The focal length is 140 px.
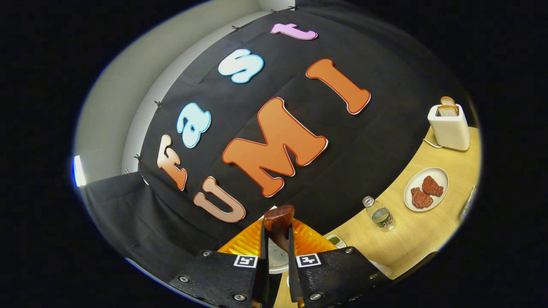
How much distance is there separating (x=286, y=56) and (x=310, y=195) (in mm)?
697

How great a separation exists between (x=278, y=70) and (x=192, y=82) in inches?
18.10

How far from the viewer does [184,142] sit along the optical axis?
0.596 meters

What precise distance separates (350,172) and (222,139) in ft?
1.880

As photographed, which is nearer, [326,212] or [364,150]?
[364,150]

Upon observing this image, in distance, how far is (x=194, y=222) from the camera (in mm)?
727

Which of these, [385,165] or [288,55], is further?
[385,165]

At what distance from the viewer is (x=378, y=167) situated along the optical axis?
497 millimetres

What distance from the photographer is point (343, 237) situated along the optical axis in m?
0.448

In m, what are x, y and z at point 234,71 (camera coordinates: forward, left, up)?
(0.475, 0.181, 0.430)

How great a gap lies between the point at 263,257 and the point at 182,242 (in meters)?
0.895

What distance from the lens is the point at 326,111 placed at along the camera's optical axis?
1.560ft

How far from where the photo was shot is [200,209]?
703 mm

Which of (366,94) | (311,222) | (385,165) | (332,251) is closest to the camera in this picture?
(332,251)

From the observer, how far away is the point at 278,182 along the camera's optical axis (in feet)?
1.827

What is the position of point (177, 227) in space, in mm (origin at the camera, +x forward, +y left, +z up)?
(617, 648, -535)

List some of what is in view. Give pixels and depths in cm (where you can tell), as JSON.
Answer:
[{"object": "small water bottle", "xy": [378, 214]}, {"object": "white toaster", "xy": [449, 126]}, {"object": "spoon handle", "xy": [278, 220], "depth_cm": 10.7}]

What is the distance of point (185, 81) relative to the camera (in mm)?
526
